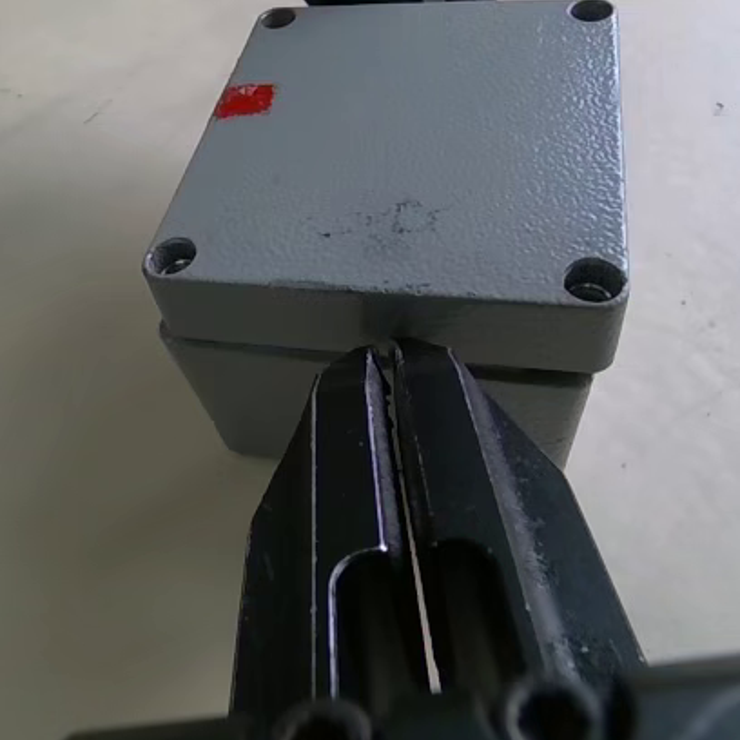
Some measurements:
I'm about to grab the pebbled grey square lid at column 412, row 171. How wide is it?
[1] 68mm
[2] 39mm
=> [1] 68mm
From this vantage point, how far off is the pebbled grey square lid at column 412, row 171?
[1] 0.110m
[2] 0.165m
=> [1] 0.110m
